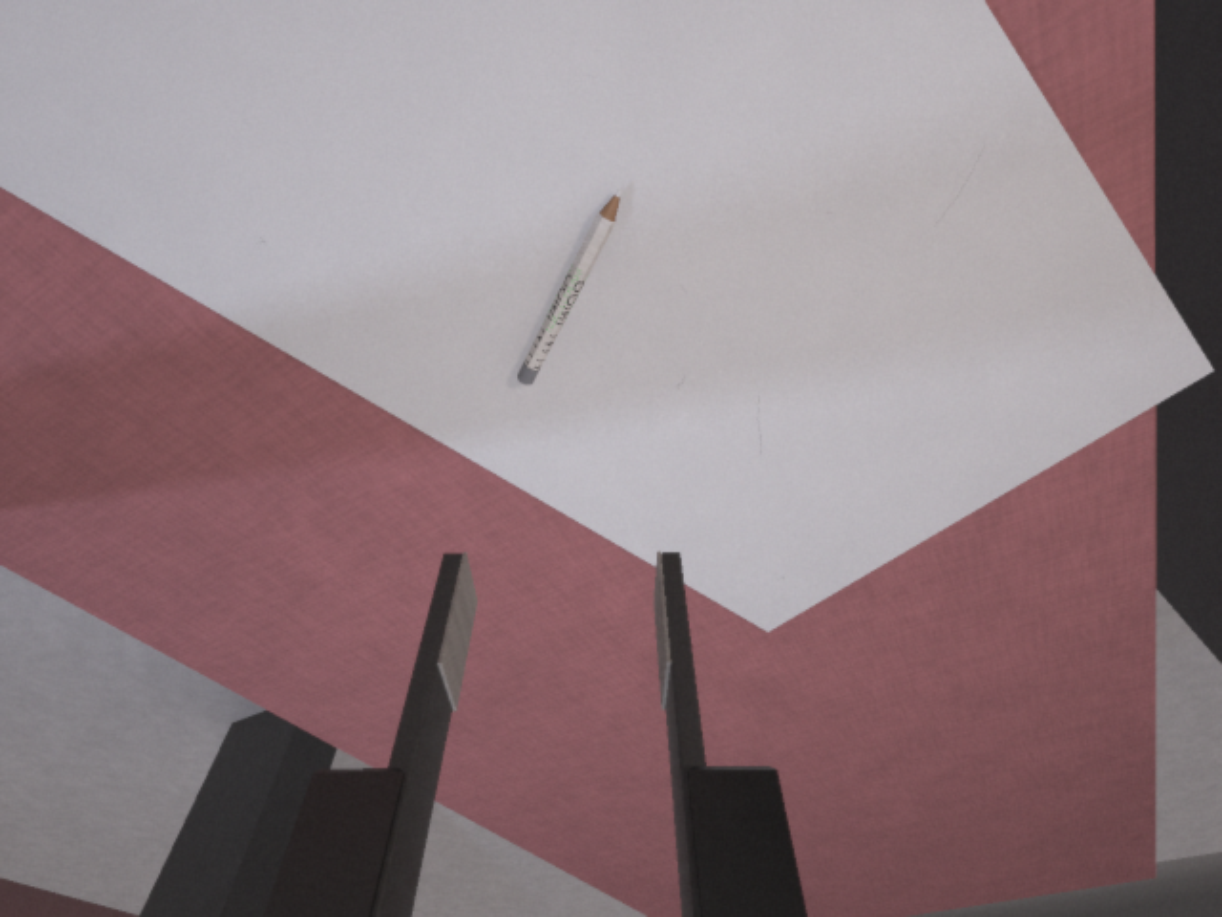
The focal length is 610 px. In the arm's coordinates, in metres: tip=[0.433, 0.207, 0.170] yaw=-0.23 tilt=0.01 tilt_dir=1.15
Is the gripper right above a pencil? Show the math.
Pencil: pixel (569, 289)
Where the gripper would land: (583, 261)
Gap right in the picture: about -0.007 m
Gap up in the picture: about -0.014 m
Picture right, in the arm's axes = (cos(yaw), sin(yaw)) = (cos(-0.23), sin(-0.23)) = (0.974, -0.228)
Picture up, in the arm's axes = (-sin(yaw), cos(yaw)) = (0.228, 0.974)
Move = gap right * picture right + gap up * picture up = -0.007 * (0.974, -0.228) + (-0.014) * (0.228, 0.974) = (-0.010, -0.012) m
Target = tip + move = (0.433, 0.207) + (-0.010, -0.012) = (0.423, 0.195) m
Distance to move = sqrt((-0.010)^2 + (-0.012)^2) = 0.016 m
Lined up (within 0.02 m)? 0.016 < 0.02, so yes
